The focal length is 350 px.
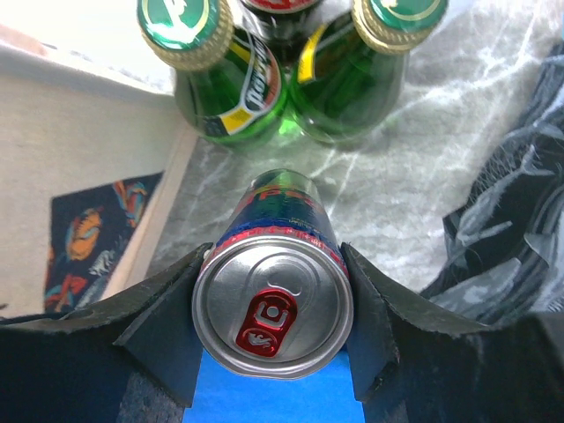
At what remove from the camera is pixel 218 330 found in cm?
11.2

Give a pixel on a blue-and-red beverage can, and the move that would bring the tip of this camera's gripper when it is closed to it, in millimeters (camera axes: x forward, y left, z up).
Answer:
[274,304], offset (-41, -1, -11)

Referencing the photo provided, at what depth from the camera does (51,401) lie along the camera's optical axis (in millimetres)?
54

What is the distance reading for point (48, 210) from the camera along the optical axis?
134 mm

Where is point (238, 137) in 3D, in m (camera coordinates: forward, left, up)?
(0.198, 0.029, 0.041)

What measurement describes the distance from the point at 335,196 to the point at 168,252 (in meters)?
0.15

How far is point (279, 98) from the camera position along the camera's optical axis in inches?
7.68

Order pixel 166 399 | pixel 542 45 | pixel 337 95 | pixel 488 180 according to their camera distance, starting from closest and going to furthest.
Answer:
pixel 166 399
pixel 337 95
pixel 488 180
pixel 542 45

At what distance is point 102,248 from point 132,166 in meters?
0.05

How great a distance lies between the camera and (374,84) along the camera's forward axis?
0.493 feet

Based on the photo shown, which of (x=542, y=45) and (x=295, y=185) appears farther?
(x=542, y=45)

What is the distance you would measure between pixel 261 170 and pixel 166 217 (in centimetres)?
9.0

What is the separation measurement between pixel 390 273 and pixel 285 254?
0.22 meters

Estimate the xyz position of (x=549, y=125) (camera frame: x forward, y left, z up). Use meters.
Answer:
(0.224, -0.171, 0.055)

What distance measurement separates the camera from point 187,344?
4.30 inches

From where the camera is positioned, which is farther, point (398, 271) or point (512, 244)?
point (398, 271)

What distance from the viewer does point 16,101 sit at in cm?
10.6

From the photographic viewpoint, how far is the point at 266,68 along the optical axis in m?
0.17
